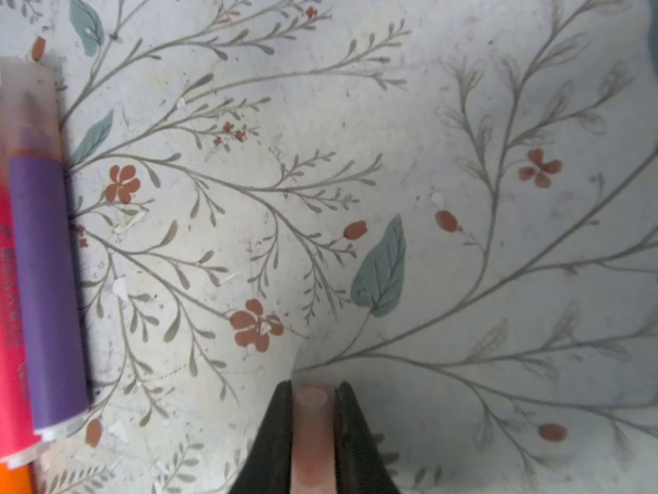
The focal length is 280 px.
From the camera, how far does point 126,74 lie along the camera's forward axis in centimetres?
10.5

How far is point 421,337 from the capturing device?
97 mm

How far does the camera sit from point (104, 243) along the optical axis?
10.7cm

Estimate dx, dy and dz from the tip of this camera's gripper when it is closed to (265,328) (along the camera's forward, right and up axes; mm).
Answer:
(6, -18, 21)

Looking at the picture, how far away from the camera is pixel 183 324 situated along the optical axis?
0.341 ft

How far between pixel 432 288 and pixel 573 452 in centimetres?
6.4

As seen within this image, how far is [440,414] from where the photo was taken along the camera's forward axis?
9.6cm

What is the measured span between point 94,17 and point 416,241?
153 mm

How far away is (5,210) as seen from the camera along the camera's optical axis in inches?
4.06

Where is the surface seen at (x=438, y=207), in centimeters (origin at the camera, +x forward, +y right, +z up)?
(9.6, 3.7, 1.3)

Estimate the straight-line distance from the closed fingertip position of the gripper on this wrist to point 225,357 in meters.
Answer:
0.035

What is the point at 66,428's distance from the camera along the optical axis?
98mm

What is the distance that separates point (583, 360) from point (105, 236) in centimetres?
17.5

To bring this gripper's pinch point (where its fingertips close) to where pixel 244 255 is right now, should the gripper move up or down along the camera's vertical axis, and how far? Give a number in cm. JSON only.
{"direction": "up", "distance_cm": 4.6}

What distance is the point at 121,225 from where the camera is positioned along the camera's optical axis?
10.6 centimetres

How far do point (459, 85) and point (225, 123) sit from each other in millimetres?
84

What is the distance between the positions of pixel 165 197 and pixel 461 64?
116mm

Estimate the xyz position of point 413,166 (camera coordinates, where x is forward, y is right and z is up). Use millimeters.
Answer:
(96, 29, 26)

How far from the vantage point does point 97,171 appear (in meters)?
0.107

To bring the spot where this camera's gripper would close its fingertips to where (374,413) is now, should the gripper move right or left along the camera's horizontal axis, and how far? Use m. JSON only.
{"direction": "right", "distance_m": 0.021}

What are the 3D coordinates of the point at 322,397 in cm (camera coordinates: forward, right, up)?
(9.5, -0.2, -4.8)

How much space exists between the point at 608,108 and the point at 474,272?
0.208 feet
